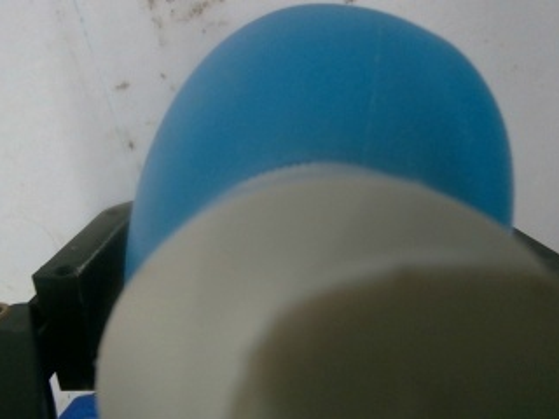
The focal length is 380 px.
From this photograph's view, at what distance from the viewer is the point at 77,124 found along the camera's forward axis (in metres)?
0.205

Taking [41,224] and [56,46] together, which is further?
[41,224]

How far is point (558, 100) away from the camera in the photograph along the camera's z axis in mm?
198

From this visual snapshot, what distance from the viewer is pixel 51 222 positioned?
0.714 feet

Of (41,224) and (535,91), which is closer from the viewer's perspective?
(535,91)

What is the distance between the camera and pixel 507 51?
0.635 ft

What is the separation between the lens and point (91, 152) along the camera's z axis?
20.8cm

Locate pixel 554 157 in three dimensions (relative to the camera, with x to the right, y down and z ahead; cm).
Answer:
(14.2, -2.7, 20.5)

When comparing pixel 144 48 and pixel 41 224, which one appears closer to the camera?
pixel 144 48

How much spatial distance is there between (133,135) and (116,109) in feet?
0.055

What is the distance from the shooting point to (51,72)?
0.199m

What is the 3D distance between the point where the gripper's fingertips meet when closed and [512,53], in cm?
16.2

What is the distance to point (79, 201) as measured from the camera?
21.4 centimetres

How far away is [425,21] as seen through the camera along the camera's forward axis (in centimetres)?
19.1

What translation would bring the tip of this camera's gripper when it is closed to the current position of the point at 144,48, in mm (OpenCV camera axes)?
(-74, -93, 81)

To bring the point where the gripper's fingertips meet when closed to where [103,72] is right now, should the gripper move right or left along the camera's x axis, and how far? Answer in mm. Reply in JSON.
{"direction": "left", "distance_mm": 97}

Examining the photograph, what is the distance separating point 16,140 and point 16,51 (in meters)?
0.048

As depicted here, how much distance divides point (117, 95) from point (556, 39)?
223 mm

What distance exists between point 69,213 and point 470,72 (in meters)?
0.232

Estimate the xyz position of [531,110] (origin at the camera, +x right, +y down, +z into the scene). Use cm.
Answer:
(12.8, -5.0, 20.0)

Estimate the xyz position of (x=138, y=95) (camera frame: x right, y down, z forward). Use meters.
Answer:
(-0.076, -0.062, 0.201)

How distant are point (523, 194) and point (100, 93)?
23.4 cm

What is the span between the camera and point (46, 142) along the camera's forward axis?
207 mm
